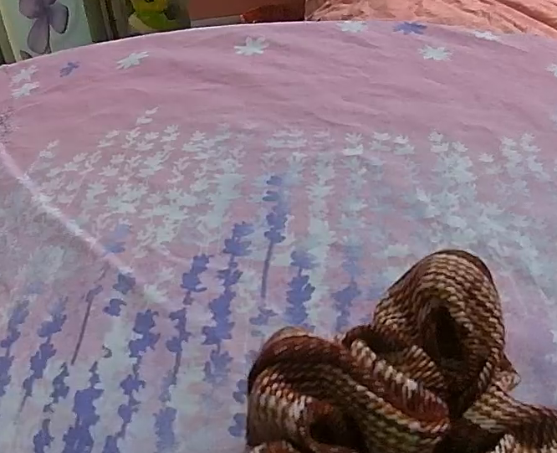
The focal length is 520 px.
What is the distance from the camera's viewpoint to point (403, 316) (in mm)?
112

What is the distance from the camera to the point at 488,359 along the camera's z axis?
0.100 meters

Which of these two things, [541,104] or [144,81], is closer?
[541,104]

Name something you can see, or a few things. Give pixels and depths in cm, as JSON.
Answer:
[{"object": "pink sheet", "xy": [344, 142], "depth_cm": 21.4}]

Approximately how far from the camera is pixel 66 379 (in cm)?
13.8

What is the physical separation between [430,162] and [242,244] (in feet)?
0.275

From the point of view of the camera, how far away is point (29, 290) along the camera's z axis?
0.167 metres

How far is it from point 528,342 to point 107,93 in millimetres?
248

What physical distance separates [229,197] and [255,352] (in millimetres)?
70

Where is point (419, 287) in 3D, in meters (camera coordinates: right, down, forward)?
(0.032, 0.013, 0.113)

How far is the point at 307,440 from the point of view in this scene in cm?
8.6

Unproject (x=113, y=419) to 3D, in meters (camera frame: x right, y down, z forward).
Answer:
(-0.046, 0.050, 0.127)

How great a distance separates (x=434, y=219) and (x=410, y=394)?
0.095 metres

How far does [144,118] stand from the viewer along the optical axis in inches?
9.73

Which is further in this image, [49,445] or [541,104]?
[541,104]

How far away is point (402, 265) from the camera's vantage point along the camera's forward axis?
159 millimetres

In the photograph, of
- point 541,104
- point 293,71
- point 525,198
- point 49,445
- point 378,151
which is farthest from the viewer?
point 293,71

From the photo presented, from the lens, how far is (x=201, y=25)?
1.777 metres
